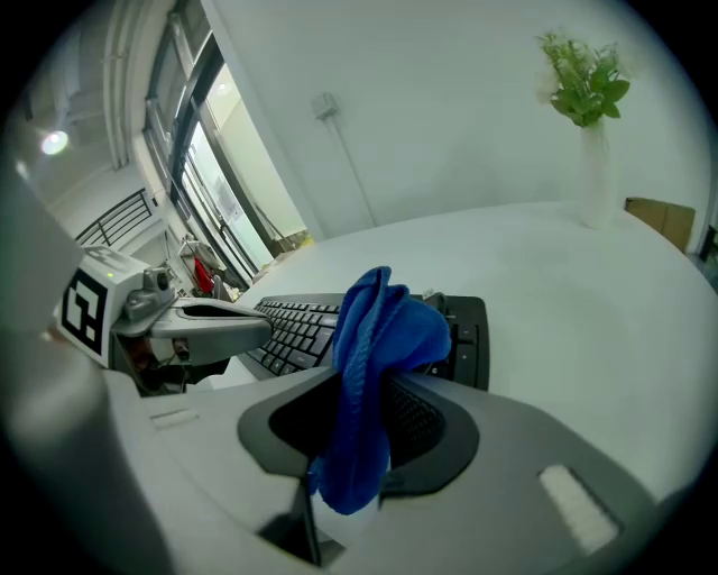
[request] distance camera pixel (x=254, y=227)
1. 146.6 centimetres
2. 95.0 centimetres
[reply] 1
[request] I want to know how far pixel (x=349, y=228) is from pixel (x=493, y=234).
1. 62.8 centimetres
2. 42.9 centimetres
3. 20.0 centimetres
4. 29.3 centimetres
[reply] 1
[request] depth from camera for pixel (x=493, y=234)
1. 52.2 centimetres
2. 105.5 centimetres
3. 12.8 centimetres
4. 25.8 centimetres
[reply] 4
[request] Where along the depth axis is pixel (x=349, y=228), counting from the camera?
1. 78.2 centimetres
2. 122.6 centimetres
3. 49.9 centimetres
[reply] 1
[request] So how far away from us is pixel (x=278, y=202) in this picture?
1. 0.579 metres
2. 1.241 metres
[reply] 2
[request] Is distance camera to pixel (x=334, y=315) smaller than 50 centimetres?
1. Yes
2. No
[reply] 1
